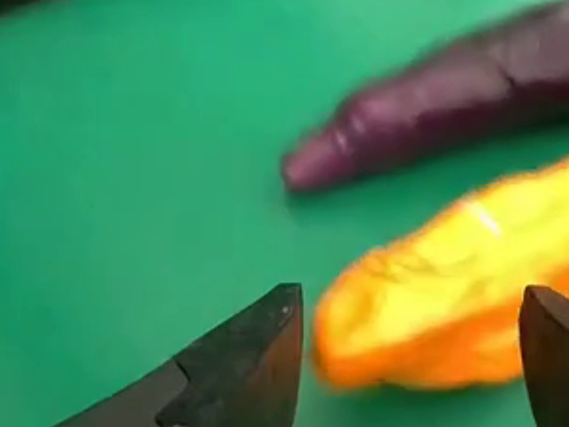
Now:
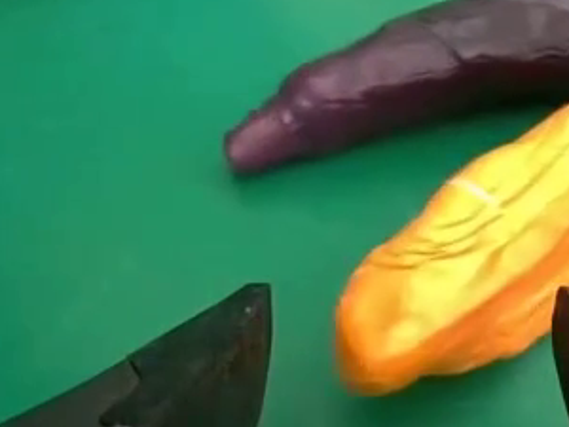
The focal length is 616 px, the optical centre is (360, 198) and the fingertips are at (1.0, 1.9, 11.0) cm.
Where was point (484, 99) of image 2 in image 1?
[540, 120]
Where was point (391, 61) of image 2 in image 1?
[445, 85]
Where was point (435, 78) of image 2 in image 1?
[487, 102]
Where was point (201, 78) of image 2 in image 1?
[259, 97]
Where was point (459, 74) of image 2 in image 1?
[512, 98]
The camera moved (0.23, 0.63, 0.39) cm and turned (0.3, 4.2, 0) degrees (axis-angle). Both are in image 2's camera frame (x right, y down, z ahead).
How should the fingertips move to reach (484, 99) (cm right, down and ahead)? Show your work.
Same point in image 1: (540, 120)
Lens distortion: small
Corrected for the turn = (540, 120) rotated by (-0.3, -4.2, 0) degrees = (492, 125)
Parallax in y = 125 - 99 = 26 px
Pixels from centre = 125 - 198 = -73 px
Depth = (focal length · move down - pixels from centre · move ahead) / parallax = (616 · 0.63 - (-73) · 0.39) / 26 = (388.08 - (-28.47)) / 26 = 416.55 / 26 = 16.0 cm
Right of the camera = (x - centre x) · depth / focal length = (484 - 360) · 16.0 / 616 = 3.2 cm
Down from the camera = (y - centre y) · depth / focal length = (99 - 198) · 16.0 / 616 = -2.6 cm
Offset = (right, down, depth) - fingertips = (3.2, -2.6, 16.0) - (1.0, 1.9, 11.0) = (2.2, -4.5, 5.0) cm
Between the fingers? no
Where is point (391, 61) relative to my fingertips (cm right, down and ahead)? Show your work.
Same point in image 1: (445, 85)
Lens distortion: small
Corrected for the turn = (445, 85) rotated by (-0.3, -4.2, 0) degrees = (399, 89)
Parallax in y = 89 - 61 = 28 px
Pixels from centre = 89 - 198 = -109 px
Depth = (focal length · move down - pixels from centre · move ahead) / parallax = (616 · 0.63 - (-109) · 0.39) / 28 = (388.08 - (-42.51)) / 28 = 430.59 / 28 = 15.4 cm
Right of the camera = (x - centre x) · depth / focal length = (391 - 360) · 15.4 / 616 = 0.8 cm
Down from the camera = (y - centre y) · depth / focal length = (61 - 198) · 15.4 / 616 = -3.4 cm
Offset = (right, down, depth) - fingertips = (0.8, -3.4, 15.4) - (1.0, 1.9, 11.0) = (-0.2, -5.3, 4.4) cm
Between the fingers? no
